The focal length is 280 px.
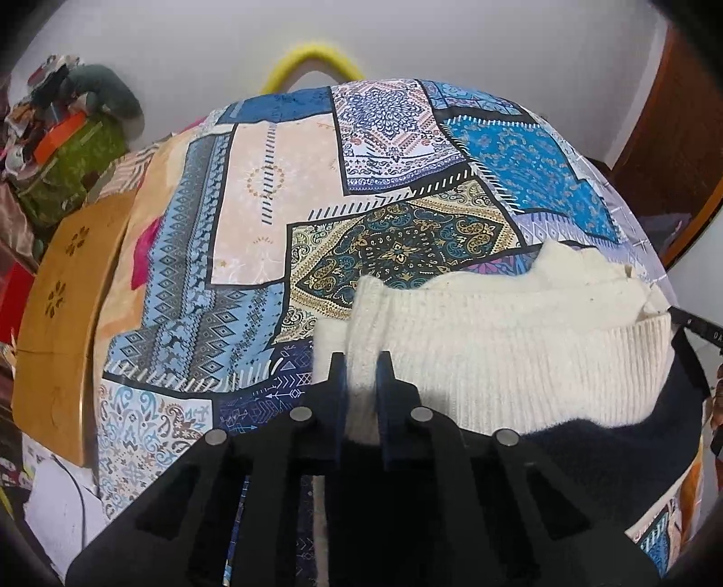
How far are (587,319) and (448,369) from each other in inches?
4.36

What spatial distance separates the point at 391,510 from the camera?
3.04 inches

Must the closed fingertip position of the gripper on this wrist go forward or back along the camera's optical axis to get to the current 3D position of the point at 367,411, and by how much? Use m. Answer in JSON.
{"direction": "back", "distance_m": 0.025}

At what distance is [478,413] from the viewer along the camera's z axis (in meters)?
0.110

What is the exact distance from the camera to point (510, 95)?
3.443 feet

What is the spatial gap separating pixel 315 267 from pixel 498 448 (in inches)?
10.15

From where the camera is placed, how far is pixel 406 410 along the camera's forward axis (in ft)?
0.265

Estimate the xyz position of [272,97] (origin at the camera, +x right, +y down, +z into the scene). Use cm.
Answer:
(-18.5, -39.9, 44.9)

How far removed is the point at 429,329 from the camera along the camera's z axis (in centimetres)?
13.9

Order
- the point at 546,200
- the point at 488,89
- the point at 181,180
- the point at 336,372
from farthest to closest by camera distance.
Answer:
1. the point at 488,89
2. the point at 181,180
3. the point at 546,200
4. the point at 336,372

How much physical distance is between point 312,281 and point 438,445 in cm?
23.5

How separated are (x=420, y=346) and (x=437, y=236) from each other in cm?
16.4

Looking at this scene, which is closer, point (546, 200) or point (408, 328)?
point (408, 328)

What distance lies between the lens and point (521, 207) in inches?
9.88

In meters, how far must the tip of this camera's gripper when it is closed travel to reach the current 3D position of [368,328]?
0.017

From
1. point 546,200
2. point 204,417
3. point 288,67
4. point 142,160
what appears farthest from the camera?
point 288,67

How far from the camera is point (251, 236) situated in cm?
31.6

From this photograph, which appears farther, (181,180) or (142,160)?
(142,160)

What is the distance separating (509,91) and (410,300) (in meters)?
1.565

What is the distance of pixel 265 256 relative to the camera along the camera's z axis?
30.8cm

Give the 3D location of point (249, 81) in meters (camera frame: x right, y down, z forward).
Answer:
(-0.494, -0.918, 0.877)

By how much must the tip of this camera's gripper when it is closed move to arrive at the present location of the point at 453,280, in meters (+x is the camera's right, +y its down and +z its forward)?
(0.057, -0.042, 0.037)

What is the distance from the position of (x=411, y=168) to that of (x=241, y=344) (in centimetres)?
30.3

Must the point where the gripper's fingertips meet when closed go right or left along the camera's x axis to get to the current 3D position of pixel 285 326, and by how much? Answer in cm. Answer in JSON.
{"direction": "left", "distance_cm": 6.8}

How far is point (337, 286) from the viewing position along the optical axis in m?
0.259

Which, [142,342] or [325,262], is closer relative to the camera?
[142,342]

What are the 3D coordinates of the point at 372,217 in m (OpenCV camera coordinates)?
(0.012, -0.086, 0.317)
